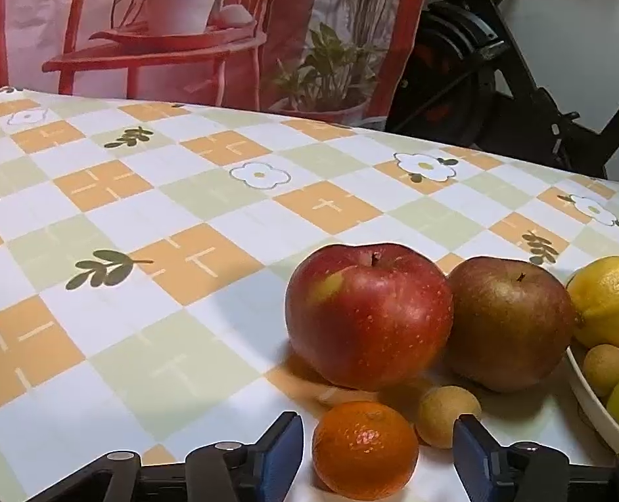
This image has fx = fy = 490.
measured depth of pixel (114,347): 8 in
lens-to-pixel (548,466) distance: 3 in
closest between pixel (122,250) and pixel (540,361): pixel (540,361)
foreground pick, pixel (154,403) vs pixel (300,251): pixel (154,403)
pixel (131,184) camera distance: 13 in
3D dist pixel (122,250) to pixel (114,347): 3 in
